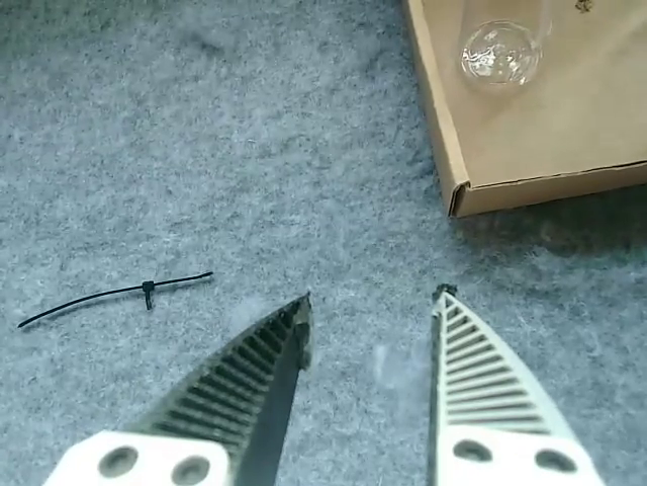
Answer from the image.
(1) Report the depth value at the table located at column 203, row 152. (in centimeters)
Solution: 24.0 centimeters
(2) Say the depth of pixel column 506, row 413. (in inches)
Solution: 3.3 inches
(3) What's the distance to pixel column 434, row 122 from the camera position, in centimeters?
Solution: 18.7 centimeters
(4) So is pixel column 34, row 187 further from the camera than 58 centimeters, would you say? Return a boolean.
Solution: false
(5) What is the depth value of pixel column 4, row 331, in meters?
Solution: 0.240 meters
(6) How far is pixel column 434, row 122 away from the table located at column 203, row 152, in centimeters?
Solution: 12.1 centimeters
